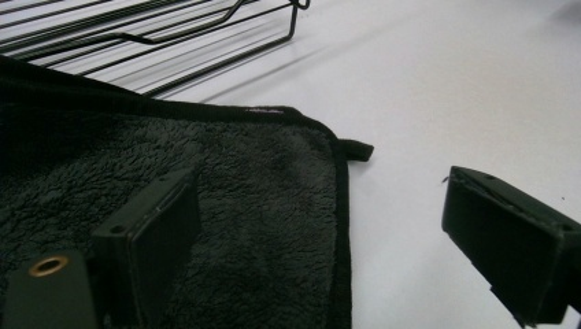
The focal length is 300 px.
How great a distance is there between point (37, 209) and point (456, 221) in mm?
168

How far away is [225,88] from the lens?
0.711 feet

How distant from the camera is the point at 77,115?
158 millimetres

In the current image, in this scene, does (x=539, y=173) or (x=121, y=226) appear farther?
(x=539, y=173)

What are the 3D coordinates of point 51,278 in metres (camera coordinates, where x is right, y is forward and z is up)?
(-0.044, 0.055, -0.021)

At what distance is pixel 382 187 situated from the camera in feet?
0.580

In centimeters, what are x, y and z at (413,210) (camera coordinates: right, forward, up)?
(7.0, 16.9, -2.6)

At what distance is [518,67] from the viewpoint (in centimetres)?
26.4

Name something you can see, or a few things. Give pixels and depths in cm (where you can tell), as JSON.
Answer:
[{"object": "black wire rack", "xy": [170, 41]}, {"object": "black fleece cloth", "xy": [206, 199], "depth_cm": 14.4}]

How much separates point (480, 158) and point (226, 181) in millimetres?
166

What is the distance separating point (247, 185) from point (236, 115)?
1.83 inches

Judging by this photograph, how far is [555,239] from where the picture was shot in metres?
0.059

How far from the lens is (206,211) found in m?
0.140

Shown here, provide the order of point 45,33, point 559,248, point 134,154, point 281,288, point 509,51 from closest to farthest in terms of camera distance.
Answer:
point 559,248, point 281,288, point 134,154, point 45,33, point 509,51

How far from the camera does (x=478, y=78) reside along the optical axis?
0.821 feet

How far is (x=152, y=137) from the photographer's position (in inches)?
6.36

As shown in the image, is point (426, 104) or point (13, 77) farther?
point (426, 104)

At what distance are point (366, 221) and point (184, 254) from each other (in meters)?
0.107
